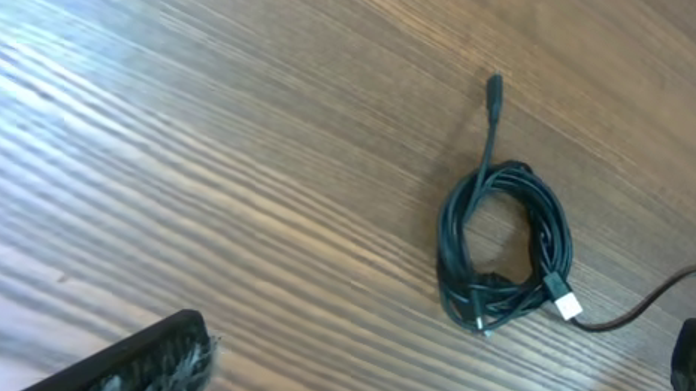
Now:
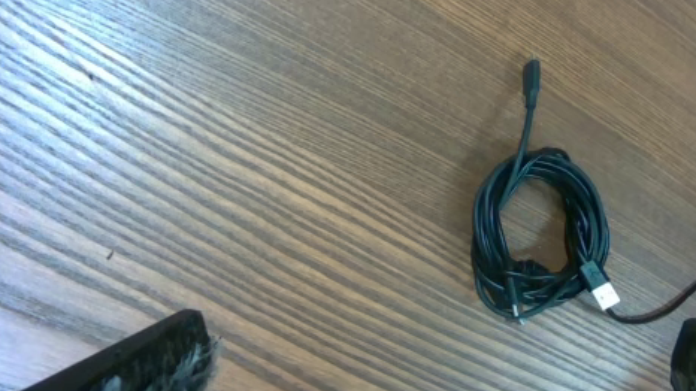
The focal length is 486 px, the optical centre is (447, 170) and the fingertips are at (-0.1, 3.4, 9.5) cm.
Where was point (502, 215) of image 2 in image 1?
[466, 228]
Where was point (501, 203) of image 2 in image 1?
[465, 217]
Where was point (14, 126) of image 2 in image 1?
out of view
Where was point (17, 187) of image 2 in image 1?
out of view
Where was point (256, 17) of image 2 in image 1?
[216, 34]
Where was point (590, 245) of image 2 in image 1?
[553, 256]
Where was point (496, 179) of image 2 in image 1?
[460, 194]
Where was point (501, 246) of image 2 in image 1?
[464, 260]
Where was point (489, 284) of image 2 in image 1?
[453, 297]
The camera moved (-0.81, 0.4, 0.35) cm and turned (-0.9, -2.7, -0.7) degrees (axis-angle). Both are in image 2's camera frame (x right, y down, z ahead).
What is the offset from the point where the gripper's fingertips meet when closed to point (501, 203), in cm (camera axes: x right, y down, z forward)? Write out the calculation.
In image 1: (465, 217)
Lens distortion: small
Without the rotation = (465, 217) rotated by (0.9, 2.7, 0.7) degrees = (487, 210)
Parallax in x = 487 − 501 = -14 px
Pixels from centre = 487 − 447 = 40 px
Depth = (focal length × move right − pixels from centre × move ahead) ÷ parallax = (486 × (-0.81) − 40 × 0.35) ÷ (-14) = (-393.66 − 14) ÷ (-14) = -407.66 ÷ (-14) = 29.1 cm
Right of the camera = (x − centre x) × depth ÷ focal length = (501 − 447) × 29.1 ÷ 486 = 3.2 cm
Down from the camera = (y − centre y) × depth ÷ focal length = (203 − 170) × 29.1 ÷ 486 = 2.0 cm
Offset = (right, down, depth) − fingertips = (3.2, 2.0, 29.1) − (-0.1, 3.4, 9.5) = (3.3, -1.4, 19.6) cm
Would the fingertips close on that exact spot? no
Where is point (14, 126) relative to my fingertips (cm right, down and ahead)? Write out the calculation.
In image 1: out of view, so can't triangulate
Depth by eye ≈ 21.9 cm
Right of the camera ≈ -19.8 cm
Down from the camera ≈ -2.0 cm
Offset = (right, down, depth) − fingertips = (-19.8, -2.0, 21.9) − (-0.1, 3.4, 9.5) = (-19.7, -5.4, 12.4) cm
Would the fingertips close on that exact spot? no
